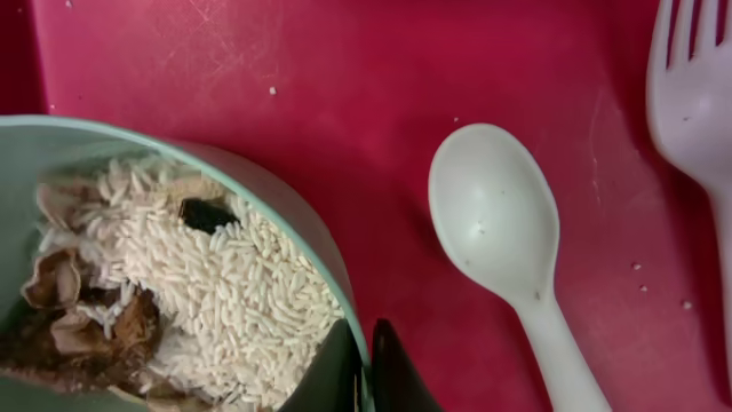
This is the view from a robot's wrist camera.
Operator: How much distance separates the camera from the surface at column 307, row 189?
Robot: about 11.5 centimeters
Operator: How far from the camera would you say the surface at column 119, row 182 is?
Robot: about 10.4 centimeters
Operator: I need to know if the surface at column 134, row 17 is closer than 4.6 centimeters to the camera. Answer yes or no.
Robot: no
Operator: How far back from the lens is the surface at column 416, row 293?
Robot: about 12.6 centimeters
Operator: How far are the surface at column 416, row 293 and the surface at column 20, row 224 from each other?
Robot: about 11.8 centimeters
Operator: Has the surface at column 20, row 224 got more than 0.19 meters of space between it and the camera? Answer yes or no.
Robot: no
